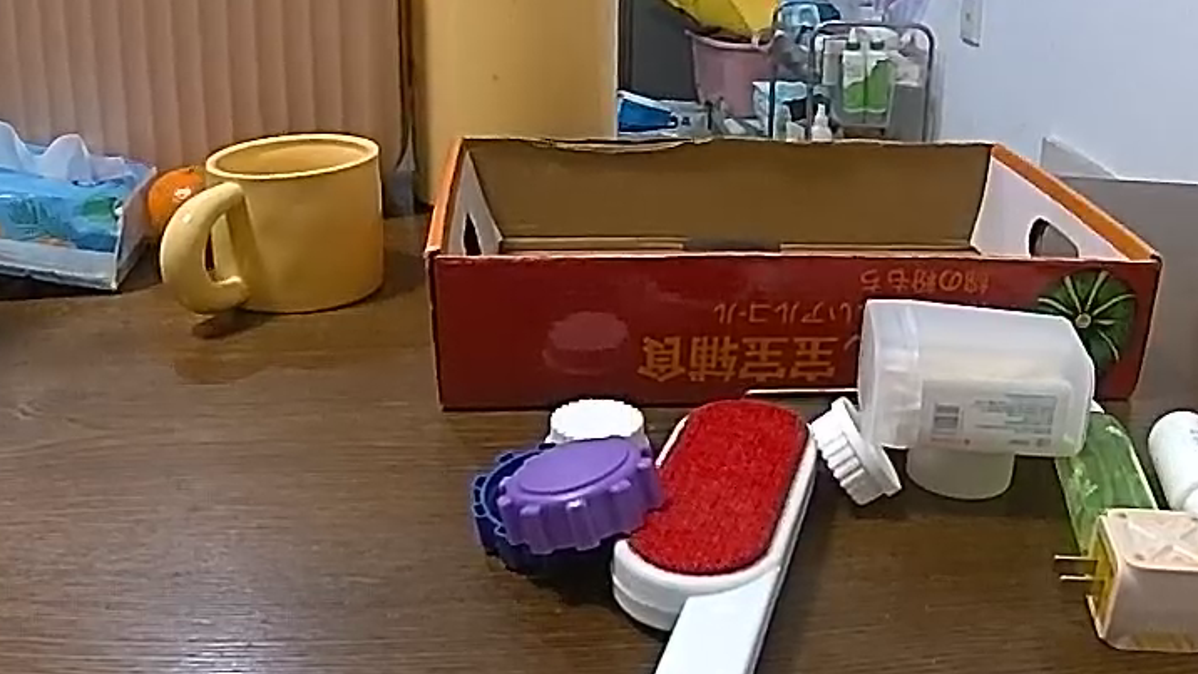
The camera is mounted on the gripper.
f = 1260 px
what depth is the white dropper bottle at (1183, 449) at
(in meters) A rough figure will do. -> 0.46 meters
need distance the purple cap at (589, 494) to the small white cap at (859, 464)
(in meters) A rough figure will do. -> 0.11 meters
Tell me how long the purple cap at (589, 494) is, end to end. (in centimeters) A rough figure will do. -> 5 centimeters
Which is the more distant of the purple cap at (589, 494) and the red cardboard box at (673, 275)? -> The red cardboard box
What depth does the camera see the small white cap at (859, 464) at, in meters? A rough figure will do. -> 0.45 meters
